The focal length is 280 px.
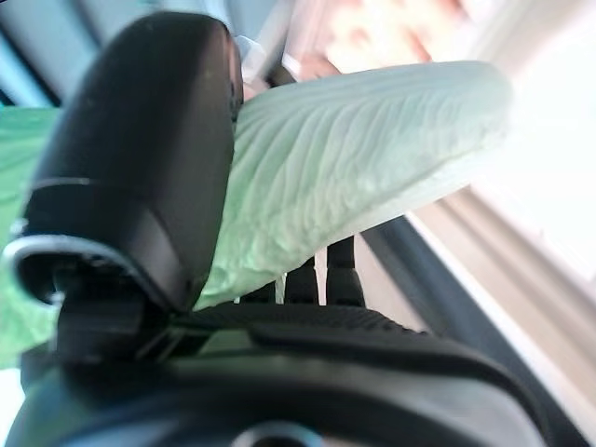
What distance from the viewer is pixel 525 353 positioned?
0.260m

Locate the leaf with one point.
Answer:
(355,158)
